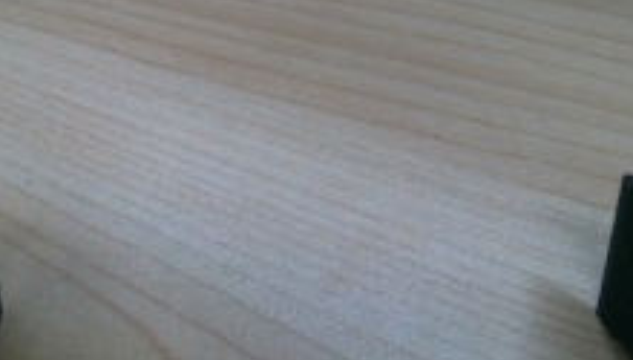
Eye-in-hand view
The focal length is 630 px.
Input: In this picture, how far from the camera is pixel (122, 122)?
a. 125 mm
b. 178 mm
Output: a
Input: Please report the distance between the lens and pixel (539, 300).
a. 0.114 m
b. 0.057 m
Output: a
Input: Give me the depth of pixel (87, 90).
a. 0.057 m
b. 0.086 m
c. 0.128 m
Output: c
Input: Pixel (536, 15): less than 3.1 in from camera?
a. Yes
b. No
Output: b
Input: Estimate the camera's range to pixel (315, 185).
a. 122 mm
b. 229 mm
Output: a
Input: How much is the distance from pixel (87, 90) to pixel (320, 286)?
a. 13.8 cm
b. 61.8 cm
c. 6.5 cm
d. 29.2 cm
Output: c
